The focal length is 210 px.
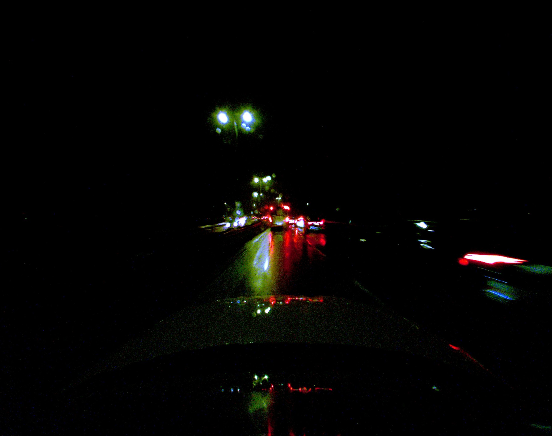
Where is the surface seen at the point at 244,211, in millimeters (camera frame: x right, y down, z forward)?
(-3055, -484, 17781)

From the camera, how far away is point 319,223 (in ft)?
68.4

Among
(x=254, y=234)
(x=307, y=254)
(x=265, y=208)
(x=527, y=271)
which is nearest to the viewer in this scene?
(x=527, y=271)

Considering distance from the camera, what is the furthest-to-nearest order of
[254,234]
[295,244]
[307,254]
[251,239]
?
[254,234] → [251,239] → [295,244] → [307,254]

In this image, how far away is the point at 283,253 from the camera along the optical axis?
8859mm

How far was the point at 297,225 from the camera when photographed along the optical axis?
111 ft

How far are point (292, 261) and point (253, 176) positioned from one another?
11688 millimetres

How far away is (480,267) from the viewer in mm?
3018

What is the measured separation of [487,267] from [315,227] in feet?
58.6

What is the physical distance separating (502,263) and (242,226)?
59.6 feet

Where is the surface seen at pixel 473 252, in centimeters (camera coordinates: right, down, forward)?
(291, 54, 311)

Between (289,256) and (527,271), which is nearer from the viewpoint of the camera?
(527,271)

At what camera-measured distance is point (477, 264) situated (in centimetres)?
306

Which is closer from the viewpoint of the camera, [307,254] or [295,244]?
[307,254]

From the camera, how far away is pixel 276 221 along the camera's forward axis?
27.2 meters

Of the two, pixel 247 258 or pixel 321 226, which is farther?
pixel 321 226

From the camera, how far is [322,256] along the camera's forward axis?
825 centimetres

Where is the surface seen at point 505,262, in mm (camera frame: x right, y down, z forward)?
(3140, 624, 2876)

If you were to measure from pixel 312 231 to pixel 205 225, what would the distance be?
1048 inches

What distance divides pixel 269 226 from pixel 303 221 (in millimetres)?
8611

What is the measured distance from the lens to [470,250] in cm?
315

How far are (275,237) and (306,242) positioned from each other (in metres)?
14.4

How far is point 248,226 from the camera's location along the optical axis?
67.9 feet
